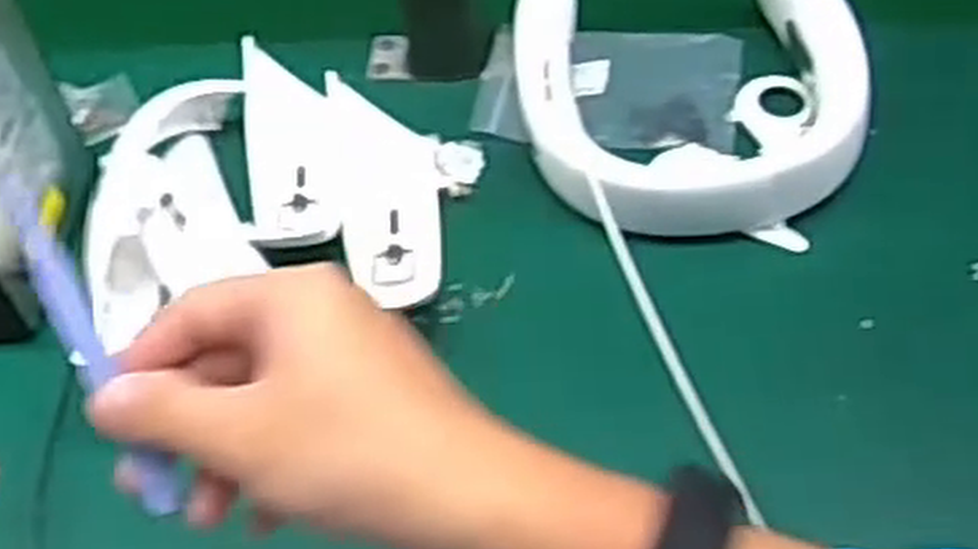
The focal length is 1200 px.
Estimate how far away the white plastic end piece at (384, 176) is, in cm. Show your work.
Edge pixels: (368, 99), (392, 310)
Actual size ≈ 11.4 cm
Size in pixels = √((392 - 368)² + (310 - 99)²) = 212 px
Distance from the camera = focal length × actual size / size in pixels = 1200 × 11.4 / 212 = 64.5 cm
